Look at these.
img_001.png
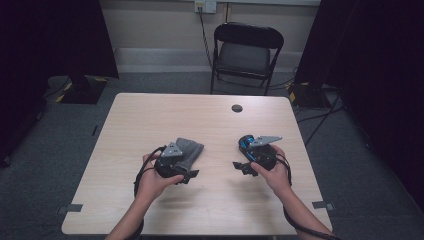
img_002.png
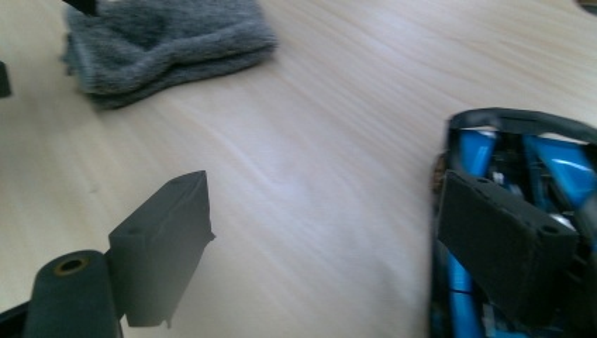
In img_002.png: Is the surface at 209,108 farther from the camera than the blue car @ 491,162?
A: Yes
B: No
A
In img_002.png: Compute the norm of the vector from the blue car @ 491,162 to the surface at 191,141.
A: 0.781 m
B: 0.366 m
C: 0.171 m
C
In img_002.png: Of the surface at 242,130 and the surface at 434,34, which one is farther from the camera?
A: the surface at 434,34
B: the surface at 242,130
A
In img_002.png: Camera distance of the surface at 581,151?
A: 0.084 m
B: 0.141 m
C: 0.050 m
B
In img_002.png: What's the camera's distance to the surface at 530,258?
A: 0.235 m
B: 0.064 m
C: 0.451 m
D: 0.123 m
B
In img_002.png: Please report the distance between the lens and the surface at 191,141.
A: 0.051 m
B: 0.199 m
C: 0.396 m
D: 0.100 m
B
